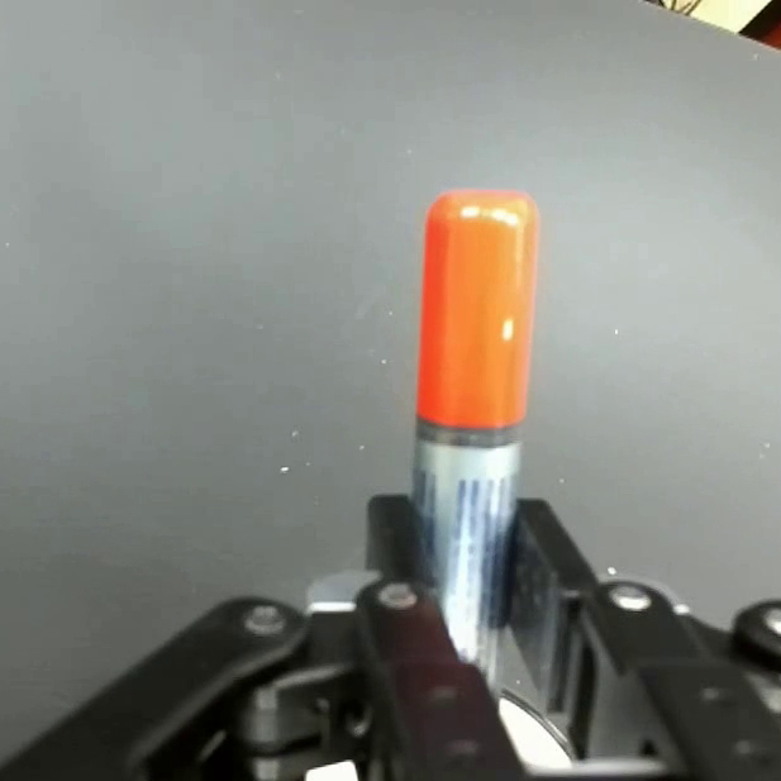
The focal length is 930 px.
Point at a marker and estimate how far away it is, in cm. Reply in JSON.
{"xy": [481, 219], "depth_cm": 14.4}
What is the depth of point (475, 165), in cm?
34.0
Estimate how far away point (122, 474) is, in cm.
32.0
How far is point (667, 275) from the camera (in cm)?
34.1
